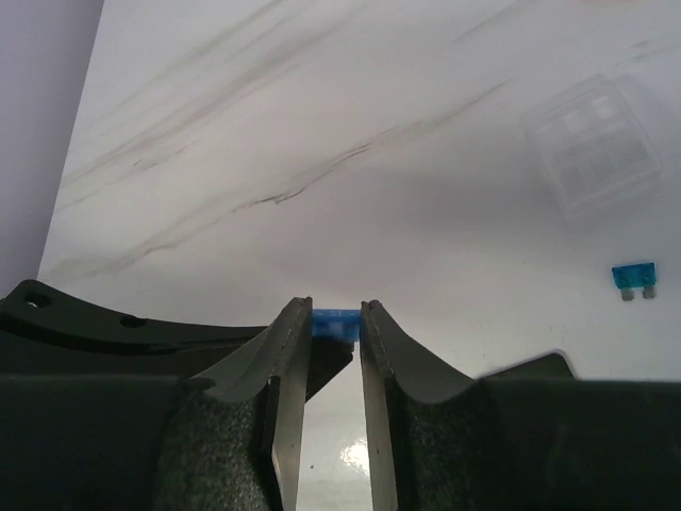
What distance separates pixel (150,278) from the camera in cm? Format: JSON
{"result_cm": 43.2}

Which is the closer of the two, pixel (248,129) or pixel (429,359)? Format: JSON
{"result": "pixel (429,359)"}

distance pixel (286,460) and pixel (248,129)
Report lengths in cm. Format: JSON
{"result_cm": 34.7}

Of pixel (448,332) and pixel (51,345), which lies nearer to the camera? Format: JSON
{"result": "pixel (51,345)"}

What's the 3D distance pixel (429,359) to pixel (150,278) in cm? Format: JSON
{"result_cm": 40.6}

